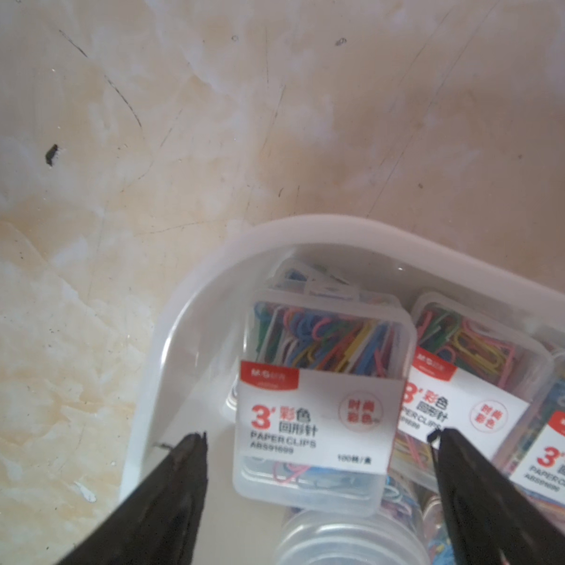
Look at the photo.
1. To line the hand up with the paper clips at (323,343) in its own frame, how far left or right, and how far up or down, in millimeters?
1 right, 29 up
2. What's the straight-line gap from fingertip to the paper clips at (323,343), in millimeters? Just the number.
33
